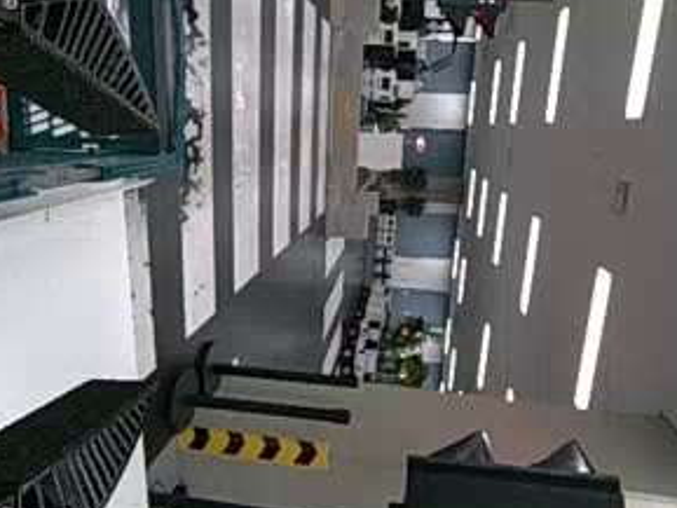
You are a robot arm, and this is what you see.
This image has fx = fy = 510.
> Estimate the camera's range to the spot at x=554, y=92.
The spot at x=554, y=92 is at a depth of 5.87 metres.
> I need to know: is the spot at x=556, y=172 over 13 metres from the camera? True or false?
false
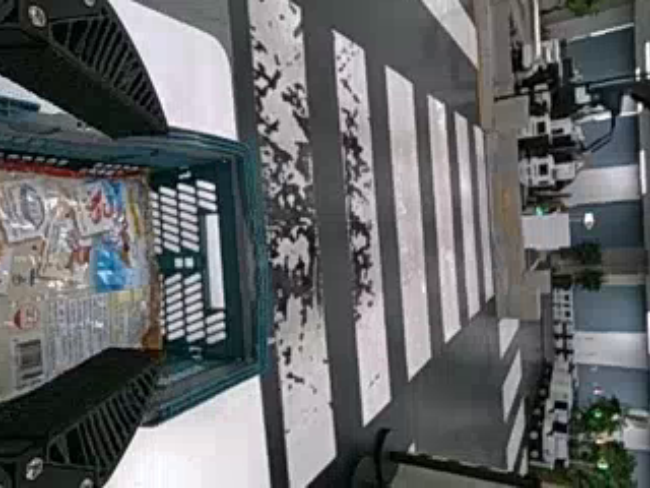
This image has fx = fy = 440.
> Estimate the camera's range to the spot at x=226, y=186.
The spot at x=226, y=186 is at a depth of 0.39 metres.
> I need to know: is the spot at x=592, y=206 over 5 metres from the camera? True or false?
true
